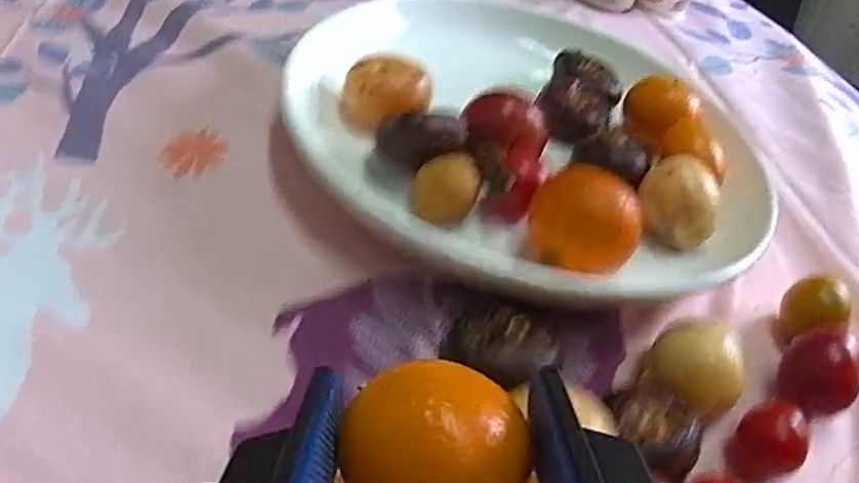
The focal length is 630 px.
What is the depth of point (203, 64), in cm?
34.5
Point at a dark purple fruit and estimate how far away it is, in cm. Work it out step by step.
Position in the image: (417, 135)
Edge pixels: (375, 141), (465, 141)
Size in the image = 465 - 375 = 90 px
Physical size ≈ 3.9 cm
Distance from the camera = focal length * physical size / size in the image = 630 * 3.9 / 90 = 27.3 cm
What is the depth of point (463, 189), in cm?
25.9
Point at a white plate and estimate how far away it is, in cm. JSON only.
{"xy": [474, 47], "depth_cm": 39.1}
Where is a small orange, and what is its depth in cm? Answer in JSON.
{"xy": [690, 135], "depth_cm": 30.7}
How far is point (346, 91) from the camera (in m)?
0.30
